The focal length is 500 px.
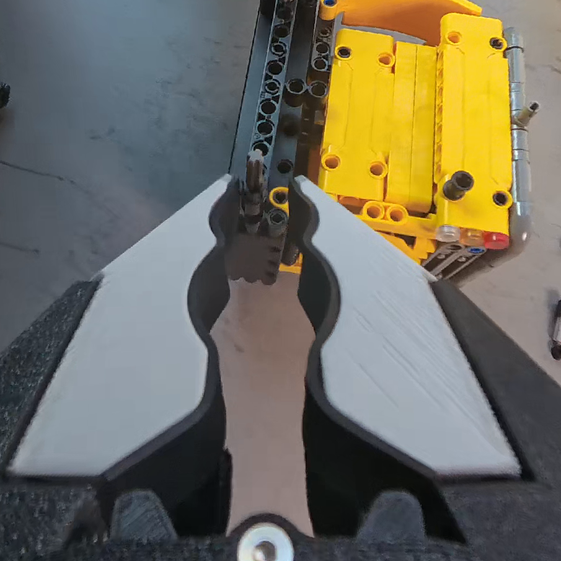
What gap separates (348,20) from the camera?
203 millimetres

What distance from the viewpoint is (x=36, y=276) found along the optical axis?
0.225 metres

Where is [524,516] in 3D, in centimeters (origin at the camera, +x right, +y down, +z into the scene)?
(2.9, 2.7, 6.3)

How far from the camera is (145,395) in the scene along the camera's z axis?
7.4 centimetres

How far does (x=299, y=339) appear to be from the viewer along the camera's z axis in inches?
9.50

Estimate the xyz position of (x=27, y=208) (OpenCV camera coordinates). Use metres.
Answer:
(-0.119, -0.035, 0.229)

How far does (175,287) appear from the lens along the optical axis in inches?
3.68

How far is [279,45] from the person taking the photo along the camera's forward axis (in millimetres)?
166

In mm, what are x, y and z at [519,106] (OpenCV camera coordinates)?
(85, -63, 175)

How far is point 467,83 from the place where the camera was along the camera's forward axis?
0.575 feet

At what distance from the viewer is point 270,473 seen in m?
0.227

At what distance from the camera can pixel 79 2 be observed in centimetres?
25.5
